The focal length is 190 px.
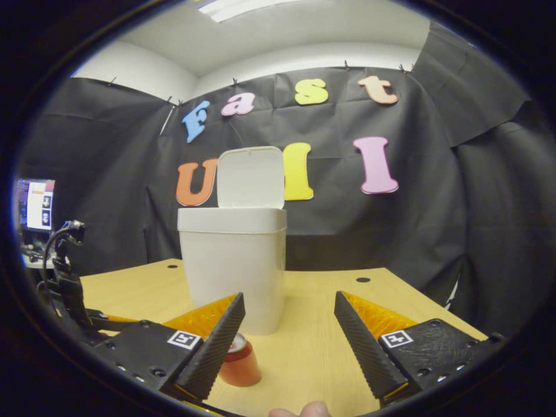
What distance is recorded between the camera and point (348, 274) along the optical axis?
2.183 feet

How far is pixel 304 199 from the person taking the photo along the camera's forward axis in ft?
2.576

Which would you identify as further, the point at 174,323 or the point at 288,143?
the point at 288,143

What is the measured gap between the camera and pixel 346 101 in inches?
30.45

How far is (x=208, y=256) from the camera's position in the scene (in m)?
0.294

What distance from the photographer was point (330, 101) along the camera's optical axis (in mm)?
803

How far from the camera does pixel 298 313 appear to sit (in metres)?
0.402

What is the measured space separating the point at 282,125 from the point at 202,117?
621 mm

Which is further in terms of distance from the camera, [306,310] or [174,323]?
[306,310]

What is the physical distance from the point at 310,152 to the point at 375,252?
578 mm

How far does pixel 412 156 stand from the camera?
0.627 m

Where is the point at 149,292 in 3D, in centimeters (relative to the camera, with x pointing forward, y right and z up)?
(44.3, -43.8, -30.9)

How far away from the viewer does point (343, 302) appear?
11.5cm

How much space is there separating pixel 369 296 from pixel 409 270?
1.121 feet

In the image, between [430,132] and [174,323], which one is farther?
[430,132]

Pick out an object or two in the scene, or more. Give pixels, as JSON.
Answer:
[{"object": "can", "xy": [239, 362]}, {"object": "screen", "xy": [36, 202]}]

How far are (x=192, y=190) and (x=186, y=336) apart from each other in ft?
3.373

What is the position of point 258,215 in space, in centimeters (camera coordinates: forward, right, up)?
(29.1, -3.1, -1.3)
